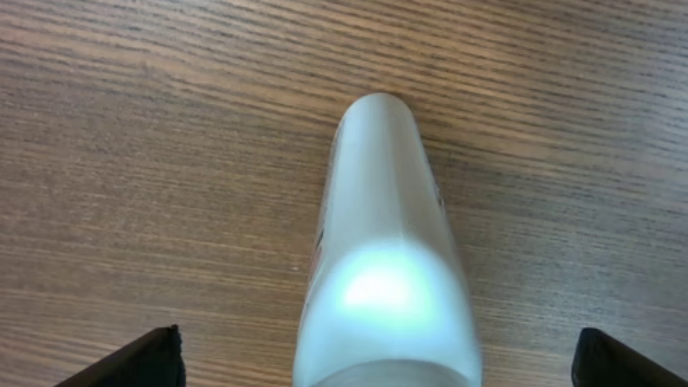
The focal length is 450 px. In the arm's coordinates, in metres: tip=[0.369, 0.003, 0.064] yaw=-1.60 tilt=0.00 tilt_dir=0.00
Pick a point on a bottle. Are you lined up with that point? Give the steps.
Bottle: at (387, 361)
Where the gripper would land: (379, 193)
Offset right in the image ≈ 0.001 m
Offset up in the image ≈ 0.022 m (measured in the arm's xy plane; from this camera angle, the point appears below the landing spot)
Image right, in the arm's axes = (cos(yaw), sin(yaw)) = (cos(-1.60), sin(-1.60)) = (-0.029, -1.000)
Image up, in the arm's axes = (-sin(yaw), cos(yaw)) = (1.000, -0.029)
Move = offset right × image right + offset up × image up = 0.001 × (-0.029, -1.000) + 0.022 × (1.000, -0.029) = (0.022, -0.002) m
New position = tip + move = (0.369, 0.003) + (0.022, -0.002) = (0.391, 0.001) m
Length of the move = √(0.022² + (-0.002)²) = 0.022 m
Lined up (within 0.02 m)? 0.022 ≥ 0.02, so no
